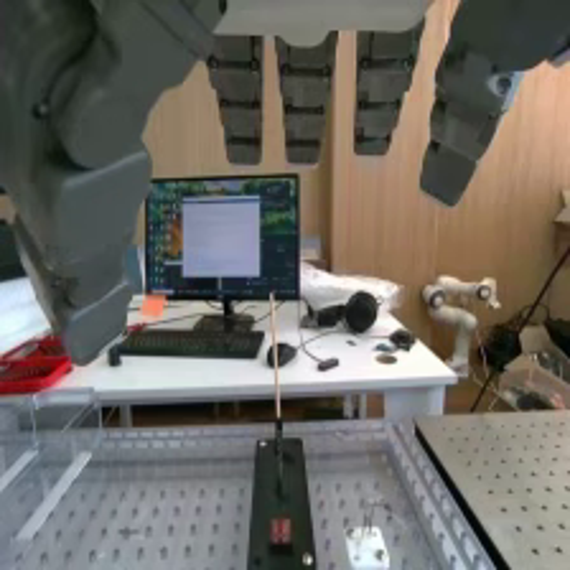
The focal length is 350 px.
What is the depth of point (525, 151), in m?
2.902
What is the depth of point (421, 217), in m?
2.848
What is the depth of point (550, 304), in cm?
300.4
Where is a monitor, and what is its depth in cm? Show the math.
Position in the image: (235, 237)
Endpoints: (146, 239), (298, 239)
Apparent span = 298 - 146 = 152 px
Real span: about 54.5 cm
Depth = focal length * real span / apparent span = 350 * 54.5 / 152 = 125.5 cm
